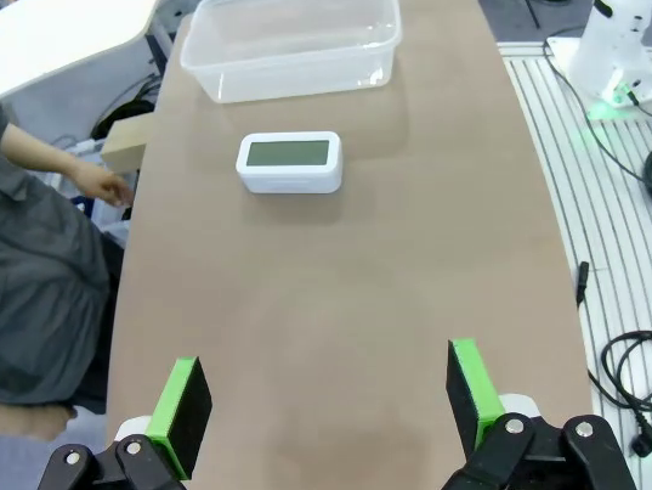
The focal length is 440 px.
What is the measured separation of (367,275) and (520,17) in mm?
2094

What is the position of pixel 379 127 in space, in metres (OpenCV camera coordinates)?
(0.077, -0.170, 0.620)

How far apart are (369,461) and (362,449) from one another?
0.016 meters

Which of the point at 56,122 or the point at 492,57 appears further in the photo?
the point at 56,122

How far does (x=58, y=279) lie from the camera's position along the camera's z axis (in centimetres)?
57.1

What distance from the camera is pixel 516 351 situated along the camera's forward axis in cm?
46.7

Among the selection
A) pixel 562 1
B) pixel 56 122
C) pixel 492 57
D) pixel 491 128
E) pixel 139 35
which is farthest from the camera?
pixel 56 122

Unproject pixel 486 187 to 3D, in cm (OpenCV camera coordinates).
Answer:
(21.3, -7.5, 55.8)

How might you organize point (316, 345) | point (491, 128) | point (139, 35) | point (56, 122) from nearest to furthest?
point (316, 345) → point (491, 128) → point (139, 35) → point (56, 122)

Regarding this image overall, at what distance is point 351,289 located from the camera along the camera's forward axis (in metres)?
0.527

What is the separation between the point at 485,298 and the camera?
498 mm

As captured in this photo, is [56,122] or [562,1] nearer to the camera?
[562,1]

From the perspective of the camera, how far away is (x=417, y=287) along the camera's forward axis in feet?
1.694

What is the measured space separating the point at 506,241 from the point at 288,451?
1.190ft

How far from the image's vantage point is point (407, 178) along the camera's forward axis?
1.900 feet

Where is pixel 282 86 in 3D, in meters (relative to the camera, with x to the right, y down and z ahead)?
(-0.066, -0.239, 0.640)

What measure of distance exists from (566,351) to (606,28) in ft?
1.892

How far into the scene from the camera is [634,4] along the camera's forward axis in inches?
20.83

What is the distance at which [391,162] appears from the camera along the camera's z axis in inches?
23.37

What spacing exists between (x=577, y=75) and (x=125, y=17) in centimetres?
101.9

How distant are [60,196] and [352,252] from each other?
0.493m

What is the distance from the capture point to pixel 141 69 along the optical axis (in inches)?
86.29
